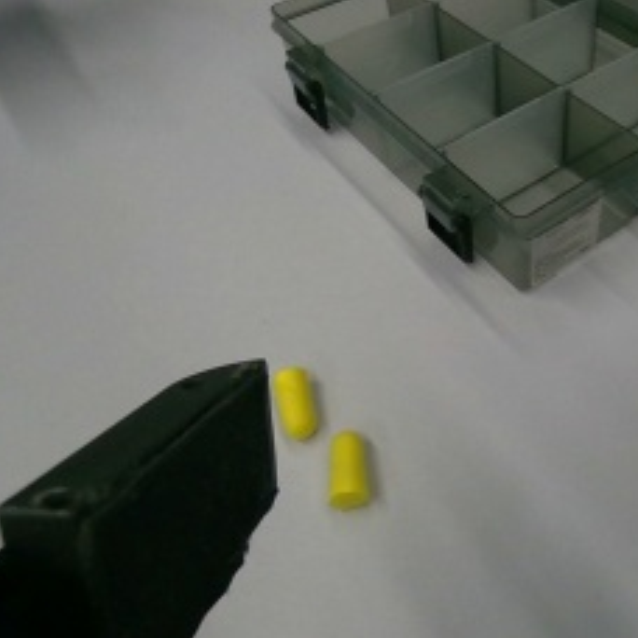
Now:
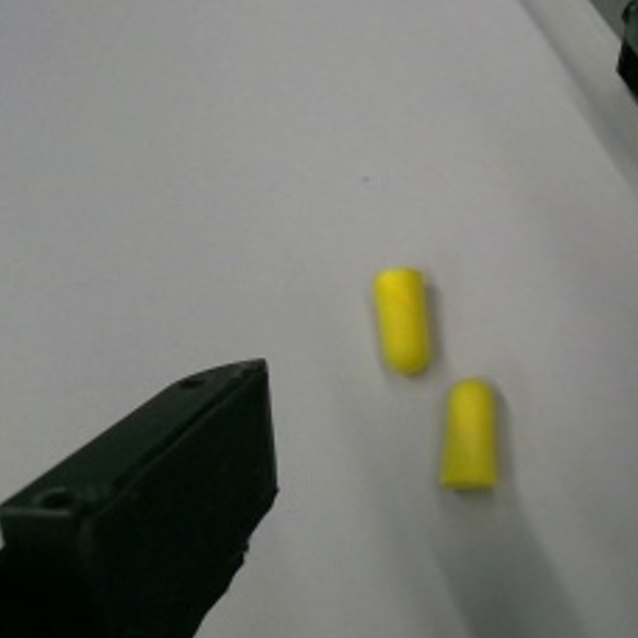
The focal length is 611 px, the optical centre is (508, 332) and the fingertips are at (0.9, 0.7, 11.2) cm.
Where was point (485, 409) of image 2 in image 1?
[357, 448]
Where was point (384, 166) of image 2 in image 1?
[276, 310]
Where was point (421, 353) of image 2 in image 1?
[310, 423]
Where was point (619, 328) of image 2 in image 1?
[450, 386]
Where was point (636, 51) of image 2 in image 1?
[432, 213]
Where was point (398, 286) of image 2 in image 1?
[290, 380]
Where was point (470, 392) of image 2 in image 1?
[344, 437]
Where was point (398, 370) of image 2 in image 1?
[295, 437]
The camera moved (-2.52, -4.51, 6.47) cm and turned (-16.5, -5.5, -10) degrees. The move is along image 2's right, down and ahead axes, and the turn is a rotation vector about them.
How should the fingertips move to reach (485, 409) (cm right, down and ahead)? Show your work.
Same point in image 1: (357, 448)
Lens distortion: small
With the camera's turn undone = (357, 448) rotated by (16.5, 5.5, 10) degrees = (417, 249)
Disparity in y = 249 − 409 = -160 px
Pixels from centre = 249 − 332 = -83 px
Depth = (focal length × move down − pixels from centre × move ahead) / disparity = (611 × (-4.51) − (-83) × 6.47) / (-160) = (-2755.61 − (-537.01)) / (-160) = -2218.6 / (-160) = 13.9 cm
Right of the camera = (x − centre x) × depth / focal length = (485 − 508) × 13.9 / 611 = -0.5 cm
Down from the camera = (y − centre y) × depth / focal length = (409 − 332) × 13.9 / 611 = 1.8 cm
From the fingertips = (right, down, depth) − fingertips = (-0.5, 1.8, 13.9) − (0.9, 0.7, 11.2) = (-1.4, 1.1, 2.7) cm
Between the fingers? no
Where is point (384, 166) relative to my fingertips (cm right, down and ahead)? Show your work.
Same point in image 1: (276, 310)
Lens distortion: small
With the camera's turn undone = (276, 310) rotated by (16.5, 5.5, 10) degrees = (352, 94)
Disparity in y = 94 − 166 = -72 px
Pixels from centre = 94 − 332 = -238 px
Depth = (focal length × move down − pixels from centre × move ahead) / disparity = (611 × (-4.51) − (-238) × 6.47) / (-72) = (-2755.61 − (-1539.86)) / (-72) = -1215.75 / (-72) = 16.9 cm
Right of the camera = (x − centre x) × depth / focal length = (384 − 508) × 16.9 / 611 = -3.4 cm
Down from the camera = (y − centre y) × depth / focal length = (166 − 332) × 16.9 / 611 = -4.6 cm
From the fingertips = (right, down, depth) − fingertips = (-3.4, -4.6, 16.9) − (0.9, 0.7, 11.2) = (-4.3, -5.3, 5.7) cm
Between the fingers? no
